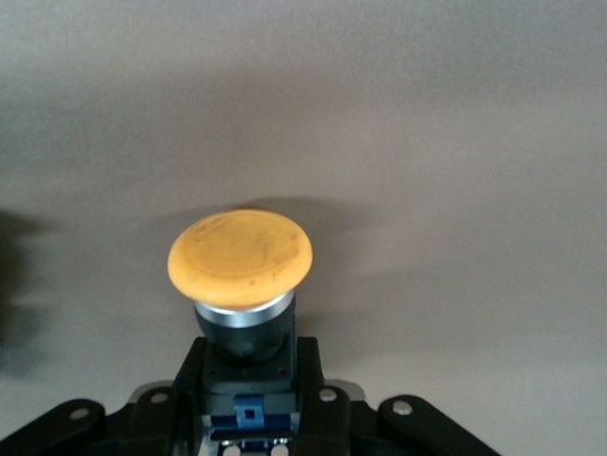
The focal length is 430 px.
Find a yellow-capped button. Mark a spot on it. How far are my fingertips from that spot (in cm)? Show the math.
Where the fingertips would meet: at (256, 362), depth ≈ 16.4 cm
Yellow-capped button: at (241, 258), depth ≈ 11.6 cm
Forward = object depth - fingertip depth = 11.6 - 16.4 = -4.8 cm
Right of the fingertips ≈ -0.1 cm
Down from the fingertips ≈ -4.6 cm
Straight-line distance = √(forward² + right² + down²) = √((-4.8)² + (-0.1)² + (-4.6)²) = 6.6 cm
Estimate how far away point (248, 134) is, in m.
0.132
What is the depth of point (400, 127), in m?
0.132
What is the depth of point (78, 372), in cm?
17.0
